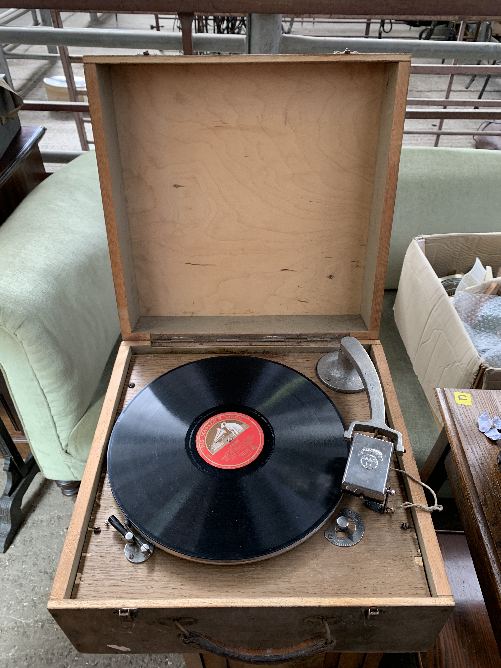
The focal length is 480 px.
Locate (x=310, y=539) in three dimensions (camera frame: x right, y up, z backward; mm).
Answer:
(96, -327, -766)

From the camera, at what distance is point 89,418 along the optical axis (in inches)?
56.8

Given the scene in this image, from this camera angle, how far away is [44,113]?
554cm

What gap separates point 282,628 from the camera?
702mm

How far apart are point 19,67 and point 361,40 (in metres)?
6.62

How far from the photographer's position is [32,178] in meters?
1.84

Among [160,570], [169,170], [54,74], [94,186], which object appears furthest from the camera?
[54,74]

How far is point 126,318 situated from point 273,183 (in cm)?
44

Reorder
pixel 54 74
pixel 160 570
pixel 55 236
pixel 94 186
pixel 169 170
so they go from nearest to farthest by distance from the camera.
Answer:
pixel 160 570
pixel 169 170
pixel 55 236
pixel 94 186
pixel 54 74

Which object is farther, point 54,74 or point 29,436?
point 54,74

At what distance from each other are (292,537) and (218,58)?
30.9 inches

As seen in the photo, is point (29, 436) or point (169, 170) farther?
point (29, 436)

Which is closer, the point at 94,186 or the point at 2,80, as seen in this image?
the point at 2,80

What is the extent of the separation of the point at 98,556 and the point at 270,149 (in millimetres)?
826

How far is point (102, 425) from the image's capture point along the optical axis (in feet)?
3.01

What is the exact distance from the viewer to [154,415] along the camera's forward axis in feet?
3.03

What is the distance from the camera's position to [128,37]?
1.74 metres

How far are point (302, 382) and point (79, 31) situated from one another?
158 cm

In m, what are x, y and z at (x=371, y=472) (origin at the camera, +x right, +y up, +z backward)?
(0.19, -0.22, -0.75)

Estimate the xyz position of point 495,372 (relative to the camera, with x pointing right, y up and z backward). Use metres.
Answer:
(0.58, -0.09, -1.14)

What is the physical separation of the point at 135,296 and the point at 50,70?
6.67 m

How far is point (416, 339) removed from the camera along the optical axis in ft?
5.03

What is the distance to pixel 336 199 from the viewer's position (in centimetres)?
105
